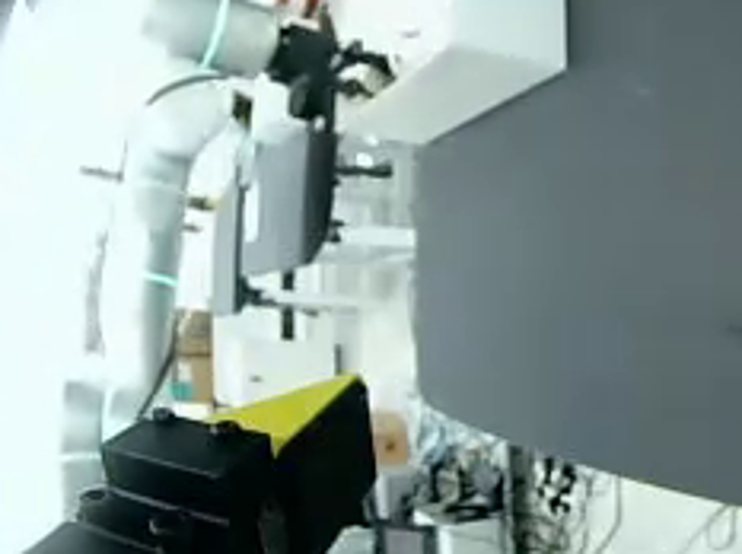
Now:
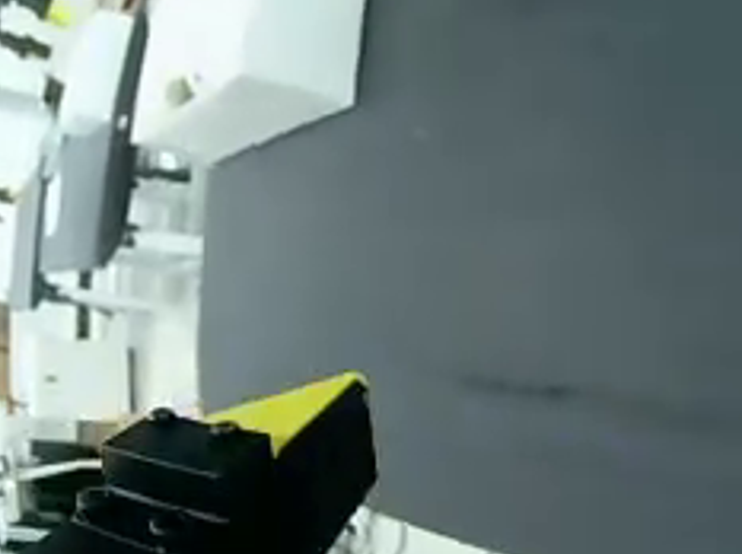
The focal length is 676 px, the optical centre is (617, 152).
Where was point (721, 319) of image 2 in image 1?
out of view
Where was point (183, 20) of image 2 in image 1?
[376, 11]
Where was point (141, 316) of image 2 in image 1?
[348, 313]
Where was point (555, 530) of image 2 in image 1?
out of view
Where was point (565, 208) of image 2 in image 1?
out of view
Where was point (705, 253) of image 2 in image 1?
out of view
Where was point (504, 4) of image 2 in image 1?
out of view
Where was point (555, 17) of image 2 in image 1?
out of view
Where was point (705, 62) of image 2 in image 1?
out of view
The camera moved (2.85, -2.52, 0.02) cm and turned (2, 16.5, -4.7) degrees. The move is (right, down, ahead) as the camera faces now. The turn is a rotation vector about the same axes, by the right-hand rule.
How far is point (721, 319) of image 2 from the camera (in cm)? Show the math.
Same point in image 1: out of view, so can't triangulate
Depth ≈ 40.1 cm
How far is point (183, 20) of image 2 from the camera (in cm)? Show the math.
Same point in image 1: (376, 11)
Lens distortion: too large to triangulate
Depth ≈ 70.5 cm
